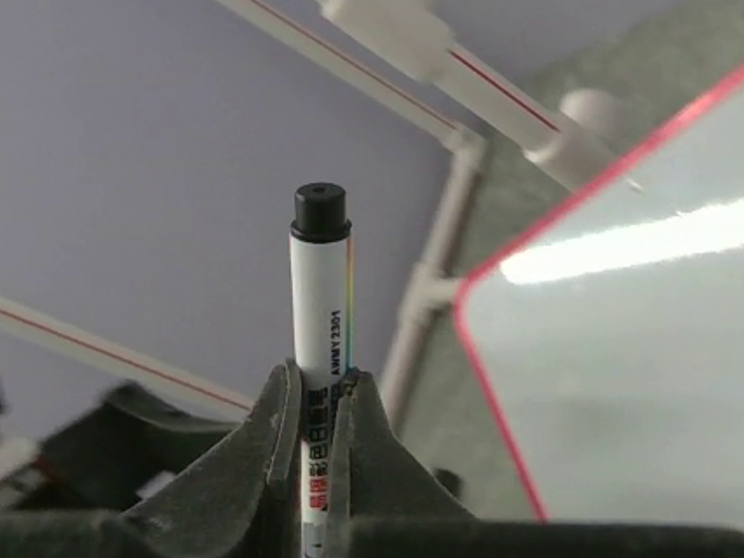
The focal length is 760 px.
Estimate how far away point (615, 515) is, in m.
0.39
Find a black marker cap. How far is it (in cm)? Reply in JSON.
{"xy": [319, 225], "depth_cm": 12.9}
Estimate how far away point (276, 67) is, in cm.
82.0
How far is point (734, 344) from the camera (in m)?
0.33
